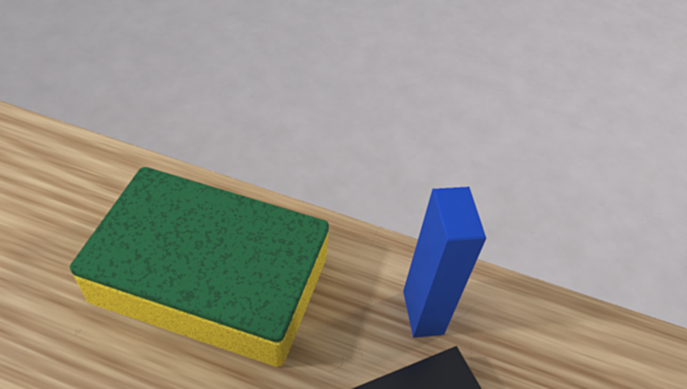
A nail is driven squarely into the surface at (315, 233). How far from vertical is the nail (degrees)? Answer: 0
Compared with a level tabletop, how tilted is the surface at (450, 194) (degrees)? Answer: 0
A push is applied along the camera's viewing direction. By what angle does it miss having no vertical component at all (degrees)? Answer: 51
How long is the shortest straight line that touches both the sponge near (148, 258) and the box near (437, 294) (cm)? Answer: 4.8
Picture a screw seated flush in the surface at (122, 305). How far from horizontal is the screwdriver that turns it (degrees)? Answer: 0
